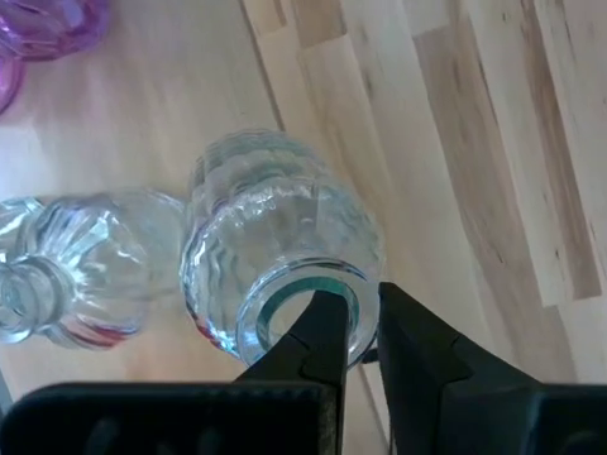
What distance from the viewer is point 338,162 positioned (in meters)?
0.328

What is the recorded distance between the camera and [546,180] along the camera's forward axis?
0.972 feet

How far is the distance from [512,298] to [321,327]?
289mm

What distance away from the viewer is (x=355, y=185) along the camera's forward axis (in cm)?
32.7

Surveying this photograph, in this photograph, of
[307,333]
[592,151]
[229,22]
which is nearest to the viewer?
[307,333]

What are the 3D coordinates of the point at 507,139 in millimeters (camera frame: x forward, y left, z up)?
(298, -154, 66)

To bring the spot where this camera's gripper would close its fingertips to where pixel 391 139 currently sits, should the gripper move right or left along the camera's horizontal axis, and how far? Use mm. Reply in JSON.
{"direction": "right", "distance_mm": 52}

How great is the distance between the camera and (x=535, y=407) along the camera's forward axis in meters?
0.039

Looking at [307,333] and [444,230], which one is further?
[444,230]

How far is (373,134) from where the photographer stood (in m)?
0.319

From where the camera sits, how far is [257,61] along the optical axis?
0.186 m

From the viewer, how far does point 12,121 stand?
214mm

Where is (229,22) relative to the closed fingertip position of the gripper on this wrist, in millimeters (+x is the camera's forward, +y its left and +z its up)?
(77, 50, 112)

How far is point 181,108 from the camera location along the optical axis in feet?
0.638

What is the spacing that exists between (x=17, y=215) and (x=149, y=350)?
0.317ft

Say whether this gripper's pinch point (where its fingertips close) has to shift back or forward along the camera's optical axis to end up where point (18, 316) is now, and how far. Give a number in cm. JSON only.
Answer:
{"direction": "forward", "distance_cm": 4.9}

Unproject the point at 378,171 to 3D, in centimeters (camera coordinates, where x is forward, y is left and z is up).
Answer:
(32.2, -6.0, 4.4)

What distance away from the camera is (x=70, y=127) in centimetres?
20.8

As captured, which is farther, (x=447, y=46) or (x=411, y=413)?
(x=447, y=46)

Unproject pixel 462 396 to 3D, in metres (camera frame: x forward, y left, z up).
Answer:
(0.055, -0.022, -0.023)

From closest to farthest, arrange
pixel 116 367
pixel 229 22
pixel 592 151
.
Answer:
pixel 229 22
pixel 116 367
pixel 592 151

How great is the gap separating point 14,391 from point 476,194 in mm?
325

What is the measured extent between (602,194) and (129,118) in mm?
319

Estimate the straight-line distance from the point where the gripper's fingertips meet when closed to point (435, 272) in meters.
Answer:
0.233

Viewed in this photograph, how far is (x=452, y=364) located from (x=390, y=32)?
30.0 cm

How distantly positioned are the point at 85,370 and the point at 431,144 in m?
0.272

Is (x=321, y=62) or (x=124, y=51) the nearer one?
(x=124, y=51)
